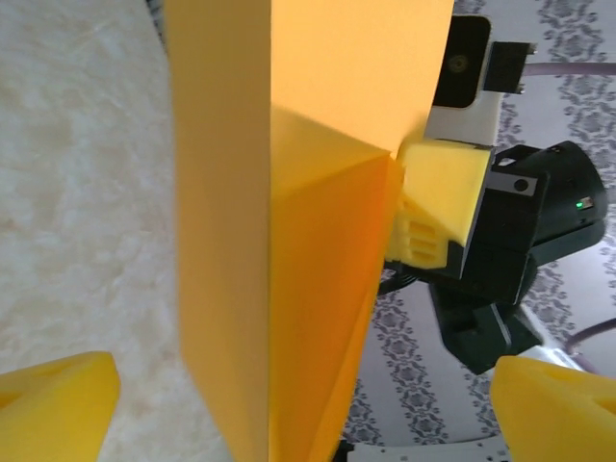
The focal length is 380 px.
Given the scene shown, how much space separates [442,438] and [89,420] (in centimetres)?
82.7

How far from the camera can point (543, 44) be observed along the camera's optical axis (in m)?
0.588

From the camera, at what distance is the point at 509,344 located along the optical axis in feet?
0.875

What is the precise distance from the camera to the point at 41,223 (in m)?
0.337

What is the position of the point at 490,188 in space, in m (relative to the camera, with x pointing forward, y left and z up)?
(0.165, -0.083, 0.020)

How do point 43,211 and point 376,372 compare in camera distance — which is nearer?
point 43,211

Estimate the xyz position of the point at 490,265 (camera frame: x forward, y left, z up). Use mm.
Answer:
(162, -81, -13)

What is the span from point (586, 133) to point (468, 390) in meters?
0.493

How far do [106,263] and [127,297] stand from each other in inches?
1.71

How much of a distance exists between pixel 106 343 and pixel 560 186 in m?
0.390

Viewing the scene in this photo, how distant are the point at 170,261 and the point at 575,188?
433mm

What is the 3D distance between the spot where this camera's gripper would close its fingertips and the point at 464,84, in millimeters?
147

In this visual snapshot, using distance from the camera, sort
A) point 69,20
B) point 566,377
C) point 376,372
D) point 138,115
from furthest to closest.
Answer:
point 376,372, point 138,115, point 69,20, point 566,377

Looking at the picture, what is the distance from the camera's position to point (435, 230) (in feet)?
0.438

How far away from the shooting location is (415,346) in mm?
724

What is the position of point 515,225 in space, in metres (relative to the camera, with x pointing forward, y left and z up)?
(0.159, -0.090, 0.004)

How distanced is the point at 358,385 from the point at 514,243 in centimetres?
68.5

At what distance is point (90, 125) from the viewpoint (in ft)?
1.406

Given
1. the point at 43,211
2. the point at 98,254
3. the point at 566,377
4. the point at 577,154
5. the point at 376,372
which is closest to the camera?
the point at 566,377

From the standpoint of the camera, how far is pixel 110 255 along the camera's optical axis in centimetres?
40.0

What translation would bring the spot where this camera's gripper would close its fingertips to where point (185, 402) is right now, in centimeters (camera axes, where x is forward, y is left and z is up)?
(34.4, 13.6, -16.2)

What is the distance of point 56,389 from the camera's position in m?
0.072

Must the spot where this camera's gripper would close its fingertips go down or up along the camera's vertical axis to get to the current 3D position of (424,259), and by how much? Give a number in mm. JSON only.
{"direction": "up", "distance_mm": 24}

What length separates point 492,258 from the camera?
0.162m

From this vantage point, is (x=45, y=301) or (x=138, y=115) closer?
(x=45, y=301)

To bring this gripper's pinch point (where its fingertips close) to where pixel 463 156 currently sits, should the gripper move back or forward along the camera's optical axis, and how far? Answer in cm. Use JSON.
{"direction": "forward", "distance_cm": 1.9}

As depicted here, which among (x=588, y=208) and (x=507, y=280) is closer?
(x=507, y=280)
